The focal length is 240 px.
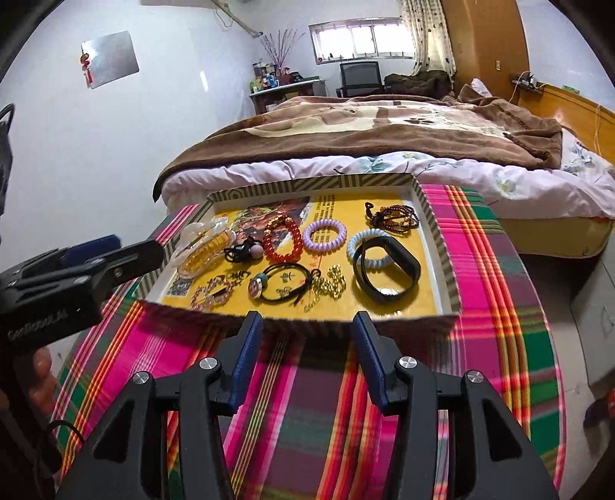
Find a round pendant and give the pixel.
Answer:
(281, 282)

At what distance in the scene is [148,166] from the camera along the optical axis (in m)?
1.20

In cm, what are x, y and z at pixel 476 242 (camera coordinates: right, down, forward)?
(19.7, -1.9, 22.1)

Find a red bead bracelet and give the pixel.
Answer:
[283,240]

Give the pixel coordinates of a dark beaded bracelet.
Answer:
[396, 219]

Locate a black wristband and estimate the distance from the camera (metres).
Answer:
(384, 269), 0.221 metres

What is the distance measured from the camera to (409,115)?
0.92m

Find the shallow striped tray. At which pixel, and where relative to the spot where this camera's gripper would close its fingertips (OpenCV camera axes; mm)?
(438, 238), offset (124, -55, 68)

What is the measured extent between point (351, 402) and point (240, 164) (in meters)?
0.71

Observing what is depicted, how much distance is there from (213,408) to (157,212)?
164.3cm

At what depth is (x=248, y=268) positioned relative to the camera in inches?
10.17

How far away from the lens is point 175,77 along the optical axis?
1177mm

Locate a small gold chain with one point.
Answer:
(331,286)

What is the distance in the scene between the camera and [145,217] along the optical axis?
4.120 feet

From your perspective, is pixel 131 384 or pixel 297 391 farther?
pixel 297 391

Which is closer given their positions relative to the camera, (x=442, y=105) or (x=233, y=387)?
(x=233, y=387)

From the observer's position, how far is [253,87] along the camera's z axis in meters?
2.05

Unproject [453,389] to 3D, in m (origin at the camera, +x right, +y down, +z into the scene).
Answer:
(0.052, 0.047, 0.062)

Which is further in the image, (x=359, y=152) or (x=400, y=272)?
(x=359, y=152)

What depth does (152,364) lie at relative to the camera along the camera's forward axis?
0.19m

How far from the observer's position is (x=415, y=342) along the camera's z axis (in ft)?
0.54

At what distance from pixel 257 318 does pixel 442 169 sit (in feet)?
1.82

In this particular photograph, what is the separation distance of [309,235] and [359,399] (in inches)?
7.20
